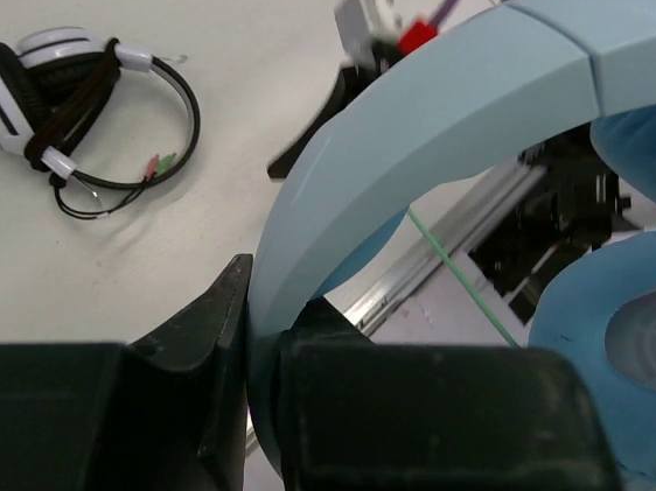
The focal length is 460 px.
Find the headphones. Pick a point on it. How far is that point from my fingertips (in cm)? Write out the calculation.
Where the fingertips would meet: at (272, 267), depth ≈ 14.9 cm
Headphones: at (39, 95), depth ≈ 39.3 cm
Forward = object depth - fingertip depth = 39.3 - 14.9 = 24.4 cm
Right of the fingertips ≈ -21.1 cm
Down from the fingertips ≈ -12.1 cm
Straight-line distance = √(forward² + right² + down²) = √(24.4² + (-21.1)² + (-12.1)²) = 34.5 cm
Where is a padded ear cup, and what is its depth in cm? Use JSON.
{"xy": [0, 54], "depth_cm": 38.4}
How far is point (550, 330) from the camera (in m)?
0.182
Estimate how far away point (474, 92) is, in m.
0.065
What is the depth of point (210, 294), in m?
0.107
